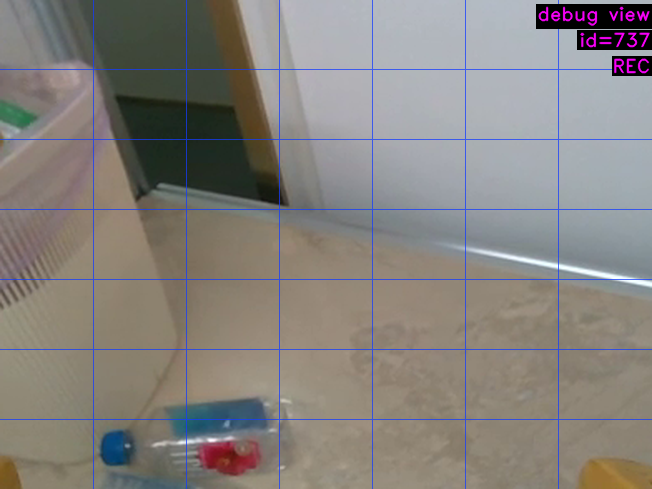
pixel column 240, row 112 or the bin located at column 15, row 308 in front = bin located at column 15, row 308
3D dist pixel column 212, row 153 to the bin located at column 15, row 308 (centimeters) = 232
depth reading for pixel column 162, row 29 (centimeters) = 287
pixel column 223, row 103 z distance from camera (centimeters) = 296
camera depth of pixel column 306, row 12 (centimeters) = 78
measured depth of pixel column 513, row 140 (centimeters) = 73
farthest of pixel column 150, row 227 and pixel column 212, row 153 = pixel column 212, row 153
